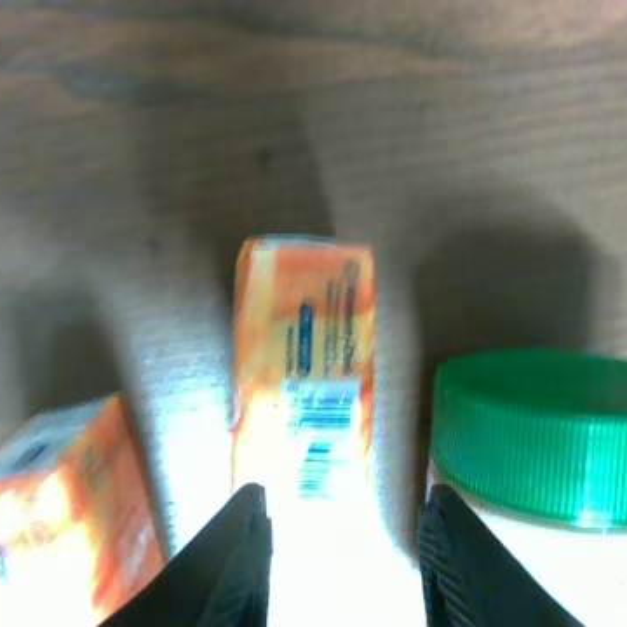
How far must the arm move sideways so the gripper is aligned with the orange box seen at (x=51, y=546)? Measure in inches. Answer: Estimate: 2.2 inches left.
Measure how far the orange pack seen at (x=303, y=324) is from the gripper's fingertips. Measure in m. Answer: About 0.036 meters straight-line.
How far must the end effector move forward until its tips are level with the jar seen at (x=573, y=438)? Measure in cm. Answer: About 2.2 centimeters, forward only.
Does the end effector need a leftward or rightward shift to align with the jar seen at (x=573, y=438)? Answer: Right, no doubt.
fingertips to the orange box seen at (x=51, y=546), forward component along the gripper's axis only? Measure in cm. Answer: 0.7 centimeters more.
